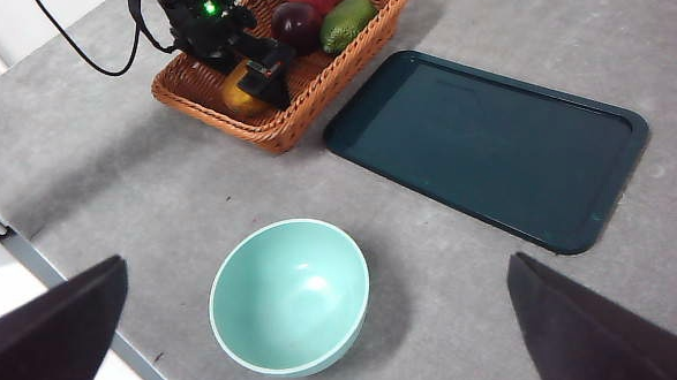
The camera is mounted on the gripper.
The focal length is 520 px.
Question: Is the gripper currently to the right of the bowl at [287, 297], so that it must move left? Answer in JSON.
Answer: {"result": true}

Question: Is the plate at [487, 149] rightward of where the gripper currently is? Answer in JSON.
Answer: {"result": true}

Question: how far to the yellowish fruit from the fingertips
[inches] Answer in JSON.
Answer: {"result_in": 17.1}

Question: Robot, how far are your fingertips from the basket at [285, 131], in inches? Answer in JSON.
Answer: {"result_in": 14.8}

Question: Would the gripper still be short of the plate after advancing 8 inches in the direction it points? Answer in JSON.
Answer: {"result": true}

Question: remaining fingertip advance to the bowl, in inches? Answer in JSON.
Answer: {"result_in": 9.7}

Question: In the gripper's own coordinates, how far up or down is the bowl from its approach axis, in inches? Answer in JSON. Positive means up.
Answer: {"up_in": -7.7}

